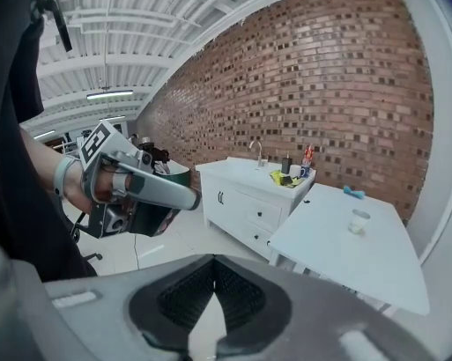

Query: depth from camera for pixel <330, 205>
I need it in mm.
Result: 617
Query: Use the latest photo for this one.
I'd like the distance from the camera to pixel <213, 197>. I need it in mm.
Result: 1341
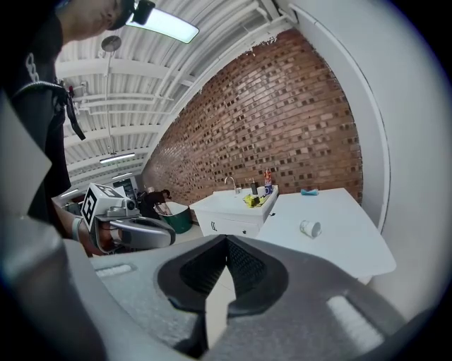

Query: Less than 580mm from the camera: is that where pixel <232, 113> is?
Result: No.
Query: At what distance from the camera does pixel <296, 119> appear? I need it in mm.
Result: 804
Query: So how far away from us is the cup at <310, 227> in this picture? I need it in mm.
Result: 381
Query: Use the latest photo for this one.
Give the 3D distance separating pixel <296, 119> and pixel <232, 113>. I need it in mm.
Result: 727
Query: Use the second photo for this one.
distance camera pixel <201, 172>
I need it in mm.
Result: 1824
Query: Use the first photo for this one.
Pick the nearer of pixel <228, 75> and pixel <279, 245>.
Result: pixel <279, 245>
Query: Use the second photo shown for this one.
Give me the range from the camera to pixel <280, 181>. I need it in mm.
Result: 1066
